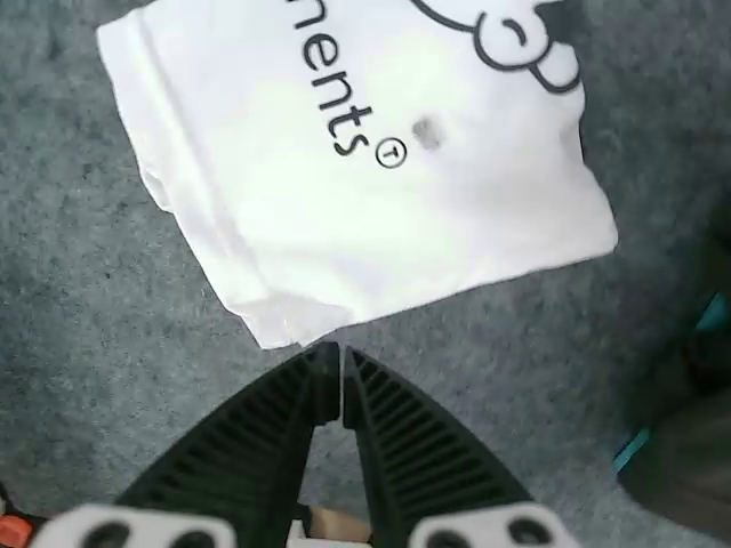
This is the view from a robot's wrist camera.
nearest to cam (the surface at <166, 208>|the surface at <465, 523>) ... The surface at <465, 523>.
d(the white shirt located at <343, 183>, the surface at <289, 320>) ... 6.8 centimeters.
estimated 3D distance, the surface at <465, 523> to the surface at <642, 472> ... 18.8 centimeters.
the surface at <394, 449> vs the surface at <289, 320> closest ... The surface at <394, 449>.
farther target (the surface at <511, 368>, the white shirt located at <343, 183>) ... The surface at <511, 368>.
